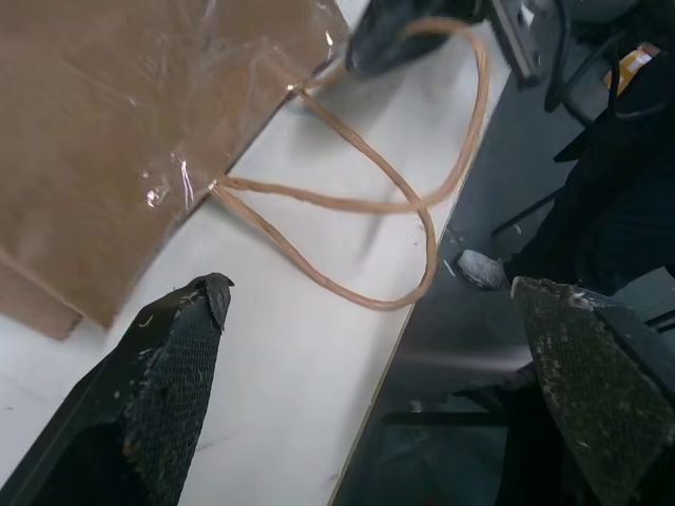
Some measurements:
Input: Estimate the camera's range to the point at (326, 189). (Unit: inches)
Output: 7.4 inches
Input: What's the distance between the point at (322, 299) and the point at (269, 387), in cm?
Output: 3.9 centimetres
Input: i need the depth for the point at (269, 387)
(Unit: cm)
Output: 13.6 centimetres
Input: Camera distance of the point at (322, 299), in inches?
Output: 6.3 inches
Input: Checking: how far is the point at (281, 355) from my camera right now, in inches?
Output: 5.6 inches
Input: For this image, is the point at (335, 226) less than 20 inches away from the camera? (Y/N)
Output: Y
